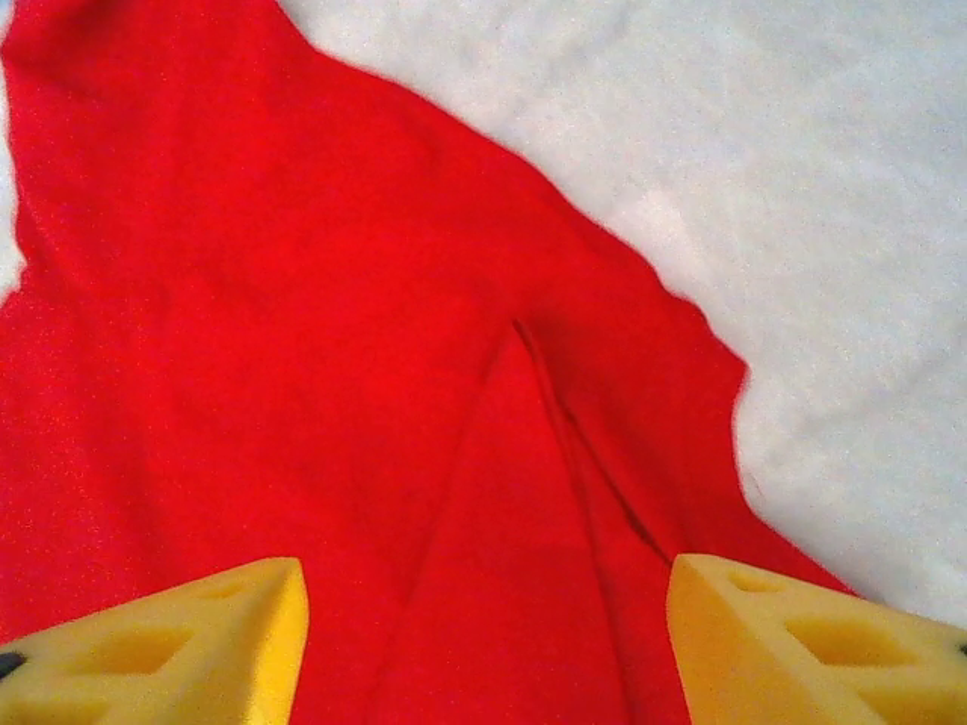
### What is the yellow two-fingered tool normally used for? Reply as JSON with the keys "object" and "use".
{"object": "gripper", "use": "grasping and holding objects"}

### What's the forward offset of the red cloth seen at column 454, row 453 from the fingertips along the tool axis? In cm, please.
12.8

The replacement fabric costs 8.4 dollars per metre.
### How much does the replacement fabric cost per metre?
The replacement fabric costs 8.4 dollars per metre.

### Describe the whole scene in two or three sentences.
A piece of bright red fabric with a few folds lies on a pale, whitish surface. Two yellow gripper fingers with cut-out holes reach in from the bottom corners of the picture.

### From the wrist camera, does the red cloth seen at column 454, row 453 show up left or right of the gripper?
left

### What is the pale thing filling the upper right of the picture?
It is a whitish, slightly wrinkled surface that looks like fabric.

